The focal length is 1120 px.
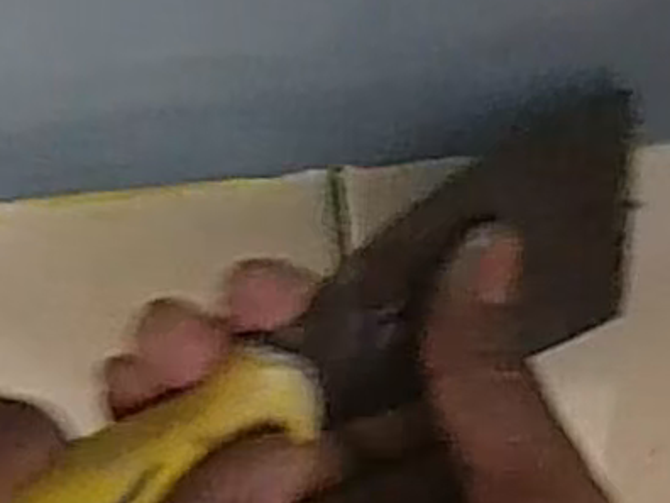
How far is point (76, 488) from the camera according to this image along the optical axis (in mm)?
193

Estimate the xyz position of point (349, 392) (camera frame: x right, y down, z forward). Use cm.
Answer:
(0.3, 2.9, 22.8)

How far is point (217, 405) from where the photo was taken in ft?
0.669

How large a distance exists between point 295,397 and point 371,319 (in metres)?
0.024

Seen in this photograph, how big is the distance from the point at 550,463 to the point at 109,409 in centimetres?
8.3

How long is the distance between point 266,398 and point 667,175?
0.105 meters

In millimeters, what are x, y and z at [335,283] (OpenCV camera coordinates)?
(0, 6, 220)

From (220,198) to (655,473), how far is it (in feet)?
0.526

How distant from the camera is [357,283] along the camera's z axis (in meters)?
0.223

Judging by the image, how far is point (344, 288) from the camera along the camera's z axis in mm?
221

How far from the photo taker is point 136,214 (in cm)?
24.5

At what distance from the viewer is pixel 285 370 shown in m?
0.211

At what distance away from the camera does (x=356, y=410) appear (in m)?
0.231

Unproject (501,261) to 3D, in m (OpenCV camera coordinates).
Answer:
(0.034, 0.002, 0.229)

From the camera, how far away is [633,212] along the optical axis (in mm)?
252

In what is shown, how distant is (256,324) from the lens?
0.211 metres
